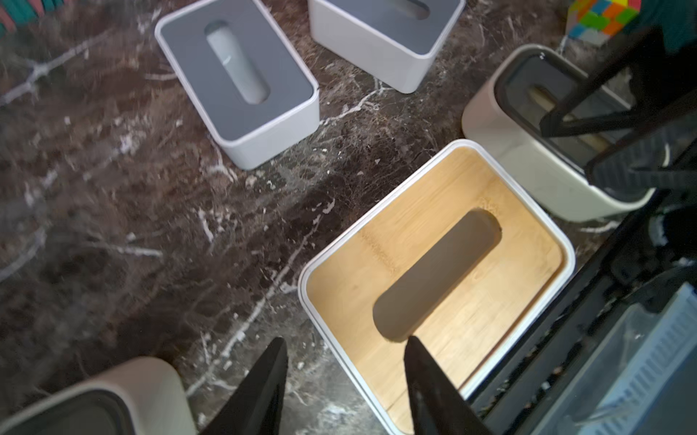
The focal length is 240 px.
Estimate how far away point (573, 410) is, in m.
0.259
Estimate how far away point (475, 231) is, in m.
0.181
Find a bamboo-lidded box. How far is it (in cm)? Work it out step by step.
Location: (451, 265)
Edges: (343, 367), (536, 203)
Apparent size = √((536 - 343)² + (367 - 203)²) = 253 px
Actual size ≈ 18.0 cm
Distance = focal length · actual size / apparent size = 240 · 18.0 / 253 = 17.1 cm
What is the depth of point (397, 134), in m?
0.332
